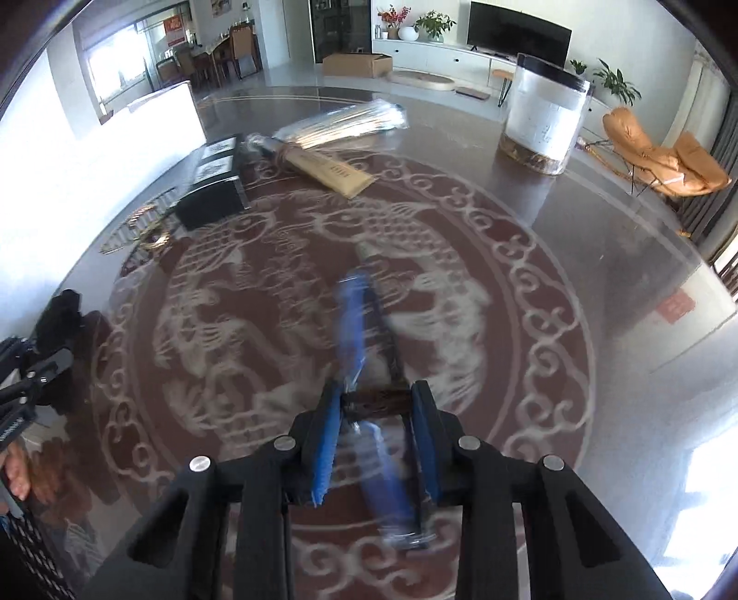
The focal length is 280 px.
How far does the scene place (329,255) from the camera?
0.16 meters

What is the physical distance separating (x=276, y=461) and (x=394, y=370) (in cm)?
7.1

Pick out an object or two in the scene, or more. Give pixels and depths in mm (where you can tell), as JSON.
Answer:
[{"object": "tan packet", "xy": [330, 173], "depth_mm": 194}, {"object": "clear jar", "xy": [542, 113]}]

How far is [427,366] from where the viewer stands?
129mm

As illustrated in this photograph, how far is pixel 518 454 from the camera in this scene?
0.351ft

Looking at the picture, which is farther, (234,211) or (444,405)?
(234,211)

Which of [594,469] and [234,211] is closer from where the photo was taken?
[594,469]

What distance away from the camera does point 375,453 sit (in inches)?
4.35

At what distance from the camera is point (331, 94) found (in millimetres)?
332

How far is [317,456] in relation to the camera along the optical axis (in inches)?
2.94

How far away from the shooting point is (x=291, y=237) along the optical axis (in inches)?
6.72

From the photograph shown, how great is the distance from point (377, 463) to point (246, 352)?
0.08m

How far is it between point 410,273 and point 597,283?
0.14m

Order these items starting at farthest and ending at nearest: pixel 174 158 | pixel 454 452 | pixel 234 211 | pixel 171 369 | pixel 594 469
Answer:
pixel 174 158
pixel 234 211
pixel 171 369
pixel 594 469
pixel 454 452

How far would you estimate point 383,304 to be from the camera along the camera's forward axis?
5.74 inches

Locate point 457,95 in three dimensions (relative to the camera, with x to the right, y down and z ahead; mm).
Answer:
(641, -1703, 1632)

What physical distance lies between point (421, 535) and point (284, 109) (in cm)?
46.0

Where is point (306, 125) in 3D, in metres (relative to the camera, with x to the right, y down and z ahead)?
(-0.066, -0.184, 0.224)
